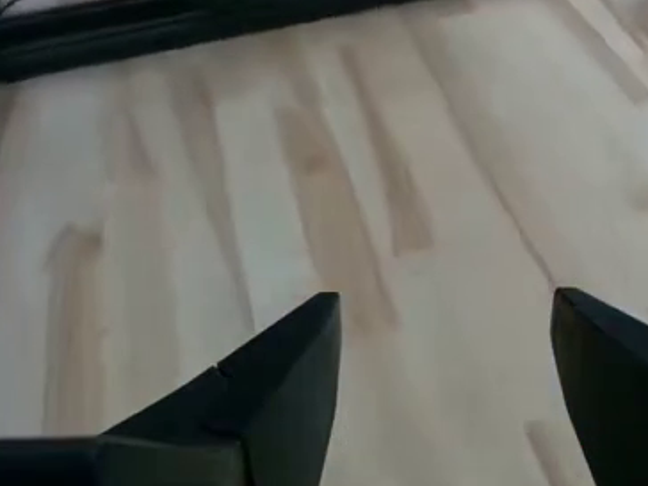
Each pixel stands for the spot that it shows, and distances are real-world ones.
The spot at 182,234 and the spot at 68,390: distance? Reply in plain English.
Estimated: 12.0 cm.
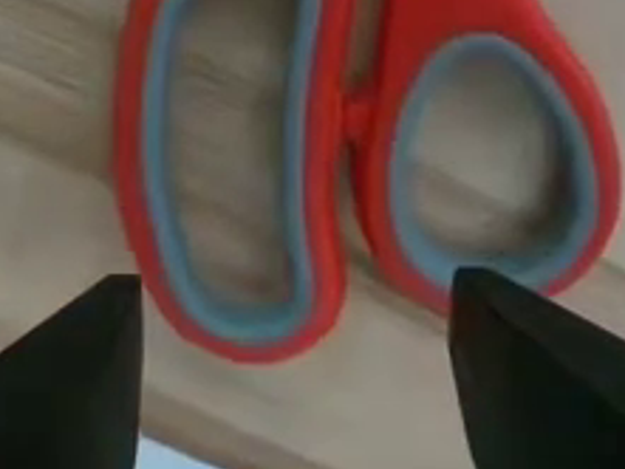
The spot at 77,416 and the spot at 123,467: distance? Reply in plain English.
Estimated: 2.2 cm.
